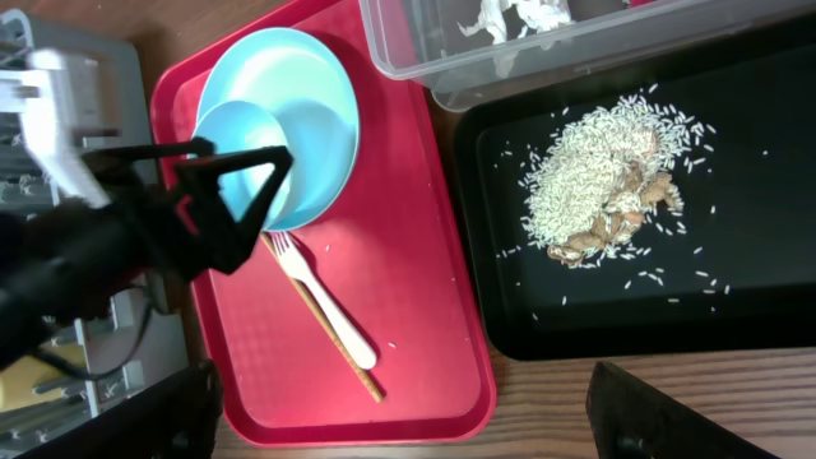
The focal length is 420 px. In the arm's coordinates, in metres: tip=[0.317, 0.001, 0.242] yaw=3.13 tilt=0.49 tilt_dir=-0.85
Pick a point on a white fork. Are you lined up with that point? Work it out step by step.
White fork: pixel (290, 256)
Where the gripper would land: (511, 252)
Error right in the picture: about -0.206 m
Error up in the picture: about -0.013 m
Picture right, in the arm's axes = (cos(yaw), sin(yaw)) = (cos(3.13), sin(3.13)) = (-1.000, 0.012)
Picture up, in the arm's axes = (-sin(yaw), cos(yaw)) = (-0.012, -1.000)
Move = error right * picture right + error up * picture up = -0.206 * (-1.000, 0.012) + (-0.013) * (-0.012, -1.000) = (0.206, 0.011) m
Goal = tip + move = (0.317, 0.001) + (0.206, 0.011) = (0.523, 0.012) m
Distance to move = sqrt(0.206^2 + 0.011^2) = 0.206 m
Lined up (within 0.02 m)? 0.206 >= 0.02, so no
